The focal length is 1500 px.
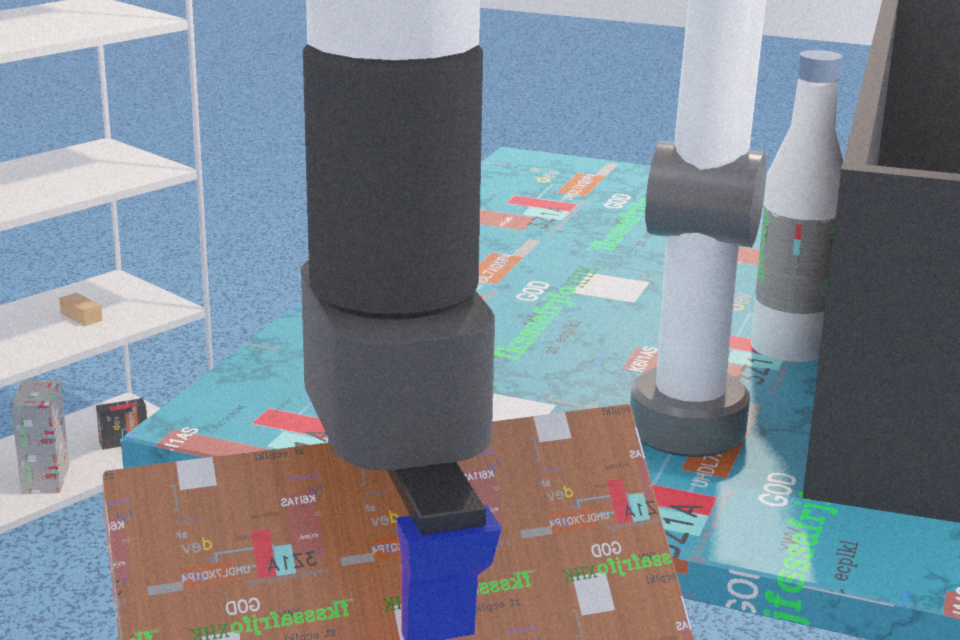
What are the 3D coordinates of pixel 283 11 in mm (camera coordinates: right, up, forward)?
(-767, 1203, 5854)

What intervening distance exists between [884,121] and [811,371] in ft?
1.319

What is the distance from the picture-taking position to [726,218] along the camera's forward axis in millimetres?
943

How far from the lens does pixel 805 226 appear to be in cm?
110.8

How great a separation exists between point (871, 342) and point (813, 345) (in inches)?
9.54

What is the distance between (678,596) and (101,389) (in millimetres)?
2421

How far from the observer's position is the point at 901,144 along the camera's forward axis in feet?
4.725

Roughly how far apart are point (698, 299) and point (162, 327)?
62.77 inches

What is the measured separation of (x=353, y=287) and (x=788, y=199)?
741 millimetres

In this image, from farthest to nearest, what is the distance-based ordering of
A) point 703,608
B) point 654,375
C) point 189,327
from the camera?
point 189,327 → point 703,608 → point 654,375

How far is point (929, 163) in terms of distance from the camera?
143.9 cm

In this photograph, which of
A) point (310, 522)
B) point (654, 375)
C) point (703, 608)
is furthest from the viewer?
point (703, 608)

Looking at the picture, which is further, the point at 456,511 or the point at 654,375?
the point at 654,375

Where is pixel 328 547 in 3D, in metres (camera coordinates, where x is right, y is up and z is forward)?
(-0.047, -0.070, 0.462)

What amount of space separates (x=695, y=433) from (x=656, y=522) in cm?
51.4

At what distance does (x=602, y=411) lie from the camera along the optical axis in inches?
19.79

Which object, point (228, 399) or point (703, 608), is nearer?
point (228, 399)

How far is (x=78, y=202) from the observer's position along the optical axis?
2243 mm

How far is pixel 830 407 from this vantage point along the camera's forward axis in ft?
3.052

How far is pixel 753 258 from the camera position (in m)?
1.354

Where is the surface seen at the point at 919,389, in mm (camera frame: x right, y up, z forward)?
(266, -42, 909)

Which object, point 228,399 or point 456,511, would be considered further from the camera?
point 228,399

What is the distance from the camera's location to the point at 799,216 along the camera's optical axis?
1.106 metres
